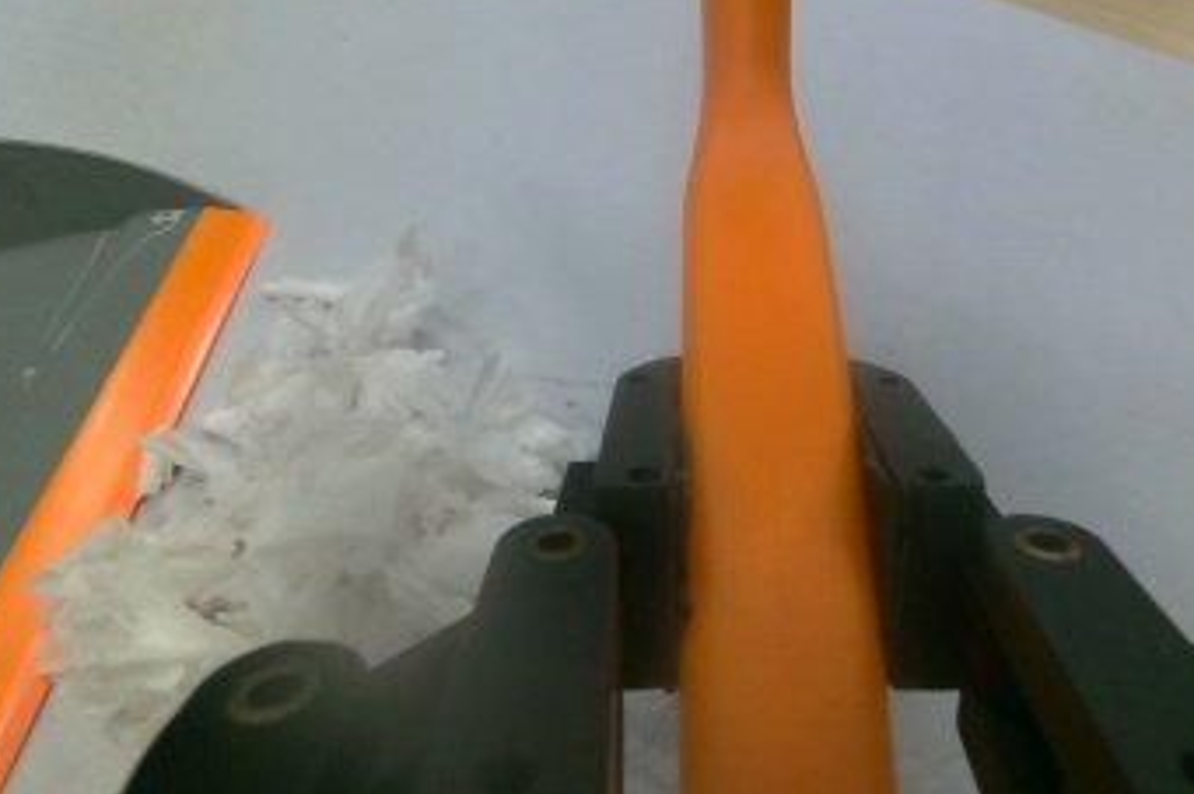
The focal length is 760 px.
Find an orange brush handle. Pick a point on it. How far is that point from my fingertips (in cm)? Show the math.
Where the fingertips would meet: pixel (752, 420), depth ≈ 11.2 cm
Orange brush handle: pixel (782, 662), depth ≈ 7.6 cm
Ahead = object depth − fingertip depth = 7.6 − 11.2 = -3.6 cm
Right of the fingertips ≈ 0.0 cm
Down from the fingertips ≈ 2.2 cm
Straight-line distance = √(ahead² + right² + down²) = √((-3.6)² + 0.0² + 2.2²) = 4.2 cm
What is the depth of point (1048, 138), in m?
0.24
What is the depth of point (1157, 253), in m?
0.21
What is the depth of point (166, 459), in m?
0.18
